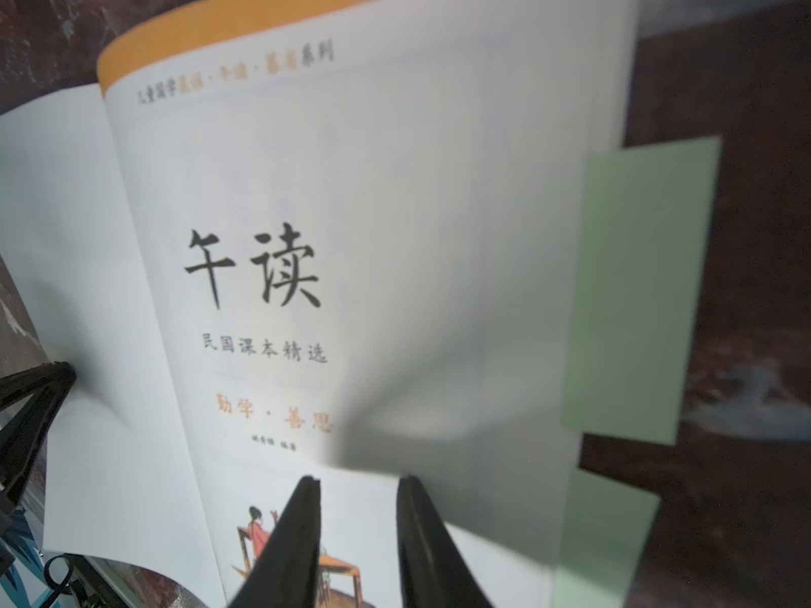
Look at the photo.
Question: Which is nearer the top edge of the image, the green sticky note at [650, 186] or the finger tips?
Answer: The green sticky note at [650, 186]

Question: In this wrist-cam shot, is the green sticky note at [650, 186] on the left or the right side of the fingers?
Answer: Right

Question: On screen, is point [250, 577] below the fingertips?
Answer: Yes

